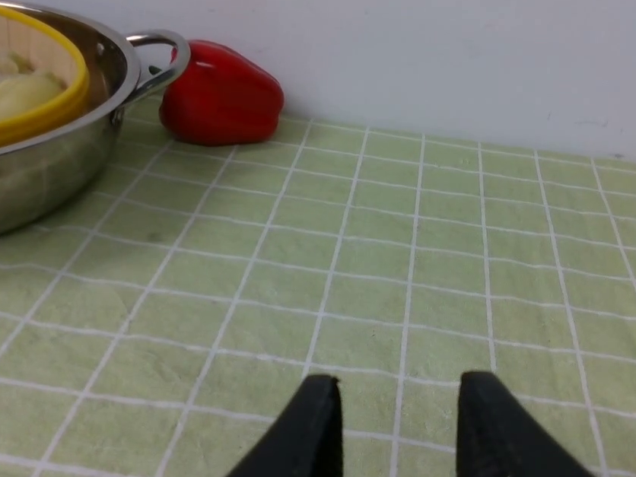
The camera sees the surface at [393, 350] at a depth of 36.2 cm.
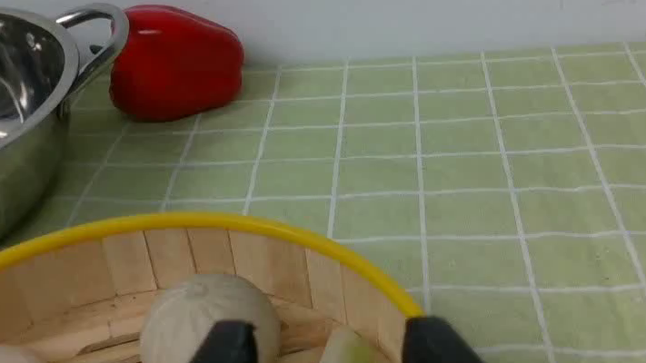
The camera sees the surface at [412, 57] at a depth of 60.4 cm.
